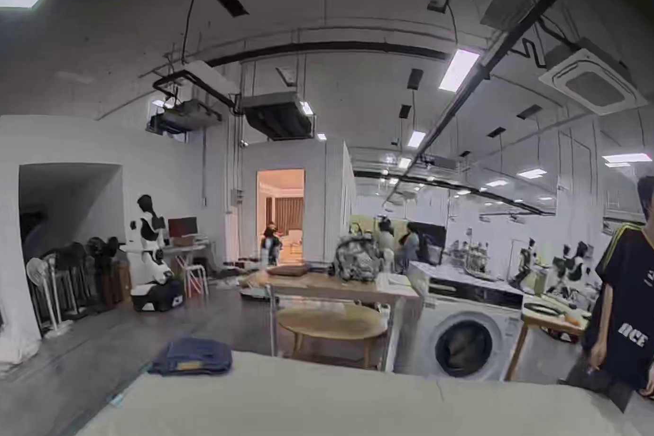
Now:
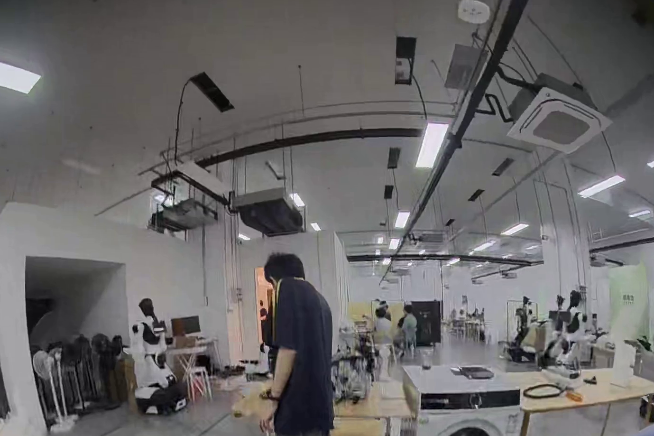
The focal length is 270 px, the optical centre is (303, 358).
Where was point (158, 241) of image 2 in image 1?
[157, 142]
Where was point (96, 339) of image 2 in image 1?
[91, 243]
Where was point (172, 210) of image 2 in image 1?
[173, 112]
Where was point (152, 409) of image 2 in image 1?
[149, 306]
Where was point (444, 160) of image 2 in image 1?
[469, 88]
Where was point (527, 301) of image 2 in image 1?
[532, 243]
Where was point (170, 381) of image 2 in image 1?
[167, 277]
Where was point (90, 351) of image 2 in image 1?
[84, 256]
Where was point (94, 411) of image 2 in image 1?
[88, 315]
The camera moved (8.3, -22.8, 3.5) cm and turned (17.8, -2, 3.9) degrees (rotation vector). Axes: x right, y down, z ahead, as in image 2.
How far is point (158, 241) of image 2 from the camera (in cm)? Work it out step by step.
In image 1: (157, 142)
Lens distortion: too large to triangulate
Estimated depth ≈ 464.2 cm
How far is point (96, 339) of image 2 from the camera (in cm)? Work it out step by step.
In image 1: (91, 243)
Lens distortion: too large to triangulate
Estimated depth ≈ 367.0 cm
